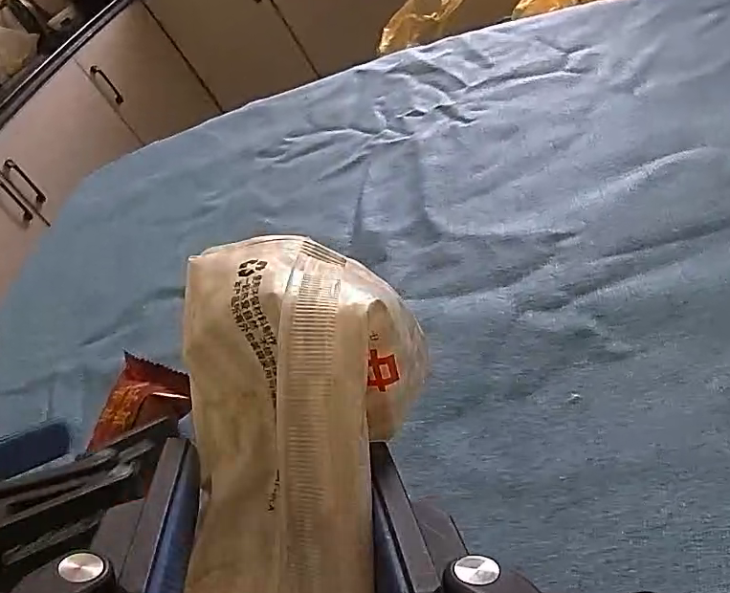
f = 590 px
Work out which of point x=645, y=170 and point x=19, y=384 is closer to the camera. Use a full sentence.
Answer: When point x=645, y=170 and point x=19, y=384 are compared by distance to the camera, the closer is point x=645, y=170.
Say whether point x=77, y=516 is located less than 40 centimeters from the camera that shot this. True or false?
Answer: true
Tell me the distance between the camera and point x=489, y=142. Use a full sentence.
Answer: The camera depth at point x=489, y=142 is 31.0 centimeters.
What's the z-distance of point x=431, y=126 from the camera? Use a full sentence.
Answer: Relative to the camera, point x=431, y=126 sits at a depth of 34.4 centimeters.
